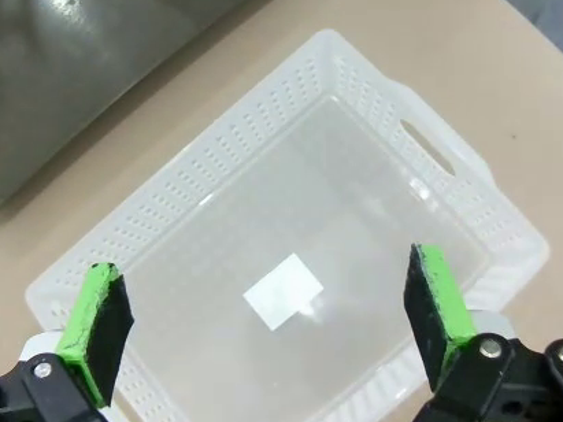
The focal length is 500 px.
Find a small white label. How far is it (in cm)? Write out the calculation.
Location: (286, 291)
Edge pixels: (259, 314), (310, 272)
Size in the image = √((310 − 259)² + (314 − 272)²) = 66 px
Real size ≈ 5.0 cm
Depth = focal length × real size ÷ size in the image = 500 × 5.0 ÷ 66 = 37.9 cm
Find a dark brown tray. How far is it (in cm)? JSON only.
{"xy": [30, 45], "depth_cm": 46.3}
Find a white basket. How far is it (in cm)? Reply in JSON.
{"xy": [310, 171], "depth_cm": 38.6}
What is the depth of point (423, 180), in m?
0.363
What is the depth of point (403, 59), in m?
0.401
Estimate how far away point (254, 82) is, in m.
0.416
